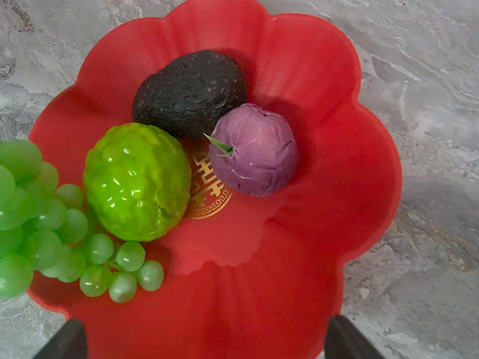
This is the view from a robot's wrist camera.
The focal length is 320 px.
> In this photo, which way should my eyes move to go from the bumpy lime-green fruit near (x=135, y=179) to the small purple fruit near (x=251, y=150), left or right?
right
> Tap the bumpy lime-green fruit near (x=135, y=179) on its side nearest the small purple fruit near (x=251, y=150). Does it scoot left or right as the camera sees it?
left
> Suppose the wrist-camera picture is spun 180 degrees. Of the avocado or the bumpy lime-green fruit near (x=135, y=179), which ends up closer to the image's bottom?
the avocado
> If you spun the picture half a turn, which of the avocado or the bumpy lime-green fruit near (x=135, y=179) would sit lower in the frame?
the avocado
